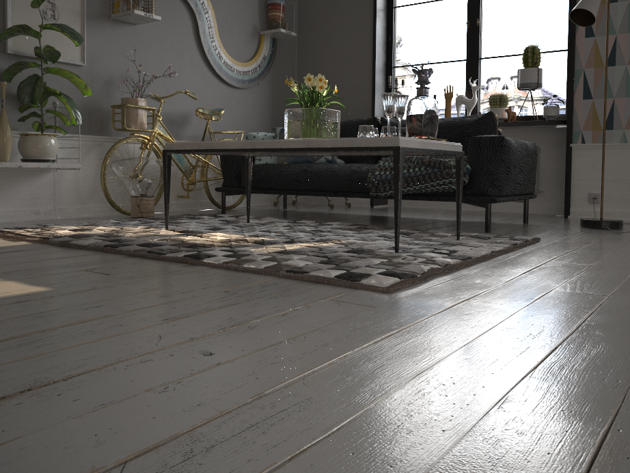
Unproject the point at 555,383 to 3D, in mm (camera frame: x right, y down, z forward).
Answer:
(417, 253, 1079)

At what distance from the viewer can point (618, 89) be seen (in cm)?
465

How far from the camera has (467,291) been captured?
187cm

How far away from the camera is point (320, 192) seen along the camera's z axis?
4.26 m

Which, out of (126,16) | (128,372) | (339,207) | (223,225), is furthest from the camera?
(339,207)

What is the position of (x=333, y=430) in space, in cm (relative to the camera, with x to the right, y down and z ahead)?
(3, 27, 88)

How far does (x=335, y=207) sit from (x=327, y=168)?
1.61m

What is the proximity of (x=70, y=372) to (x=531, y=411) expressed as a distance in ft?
2.54

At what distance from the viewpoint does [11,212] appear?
3902mm

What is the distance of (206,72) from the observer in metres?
5.26

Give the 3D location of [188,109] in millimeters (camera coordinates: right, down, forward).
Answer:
(-1087, -1098, 5127)

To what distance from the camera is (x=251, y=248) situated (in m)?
2.64

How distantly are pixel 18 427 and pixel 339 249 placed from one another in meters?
1.85

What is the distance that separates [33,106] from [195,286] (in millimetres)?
2621

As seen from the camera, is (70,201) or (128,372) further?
(70,201)

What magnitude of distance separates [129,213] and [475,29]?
346 centimetres

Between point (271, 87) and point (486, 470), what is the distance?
5.60 m

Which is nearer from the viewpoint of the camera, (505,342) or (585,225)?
(505,342)

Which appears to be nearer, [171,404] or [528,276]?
[171,404]

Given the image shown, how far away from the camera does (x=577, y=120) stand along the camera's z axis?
4842 millimetres

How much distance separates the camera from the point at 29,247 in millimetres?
2695

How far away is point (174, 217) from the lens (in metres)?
4.13

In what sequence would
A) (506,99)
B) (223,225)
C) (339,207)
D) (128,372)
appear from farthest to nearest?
(339,207) → (506,99) → (223,225) → (128,372)
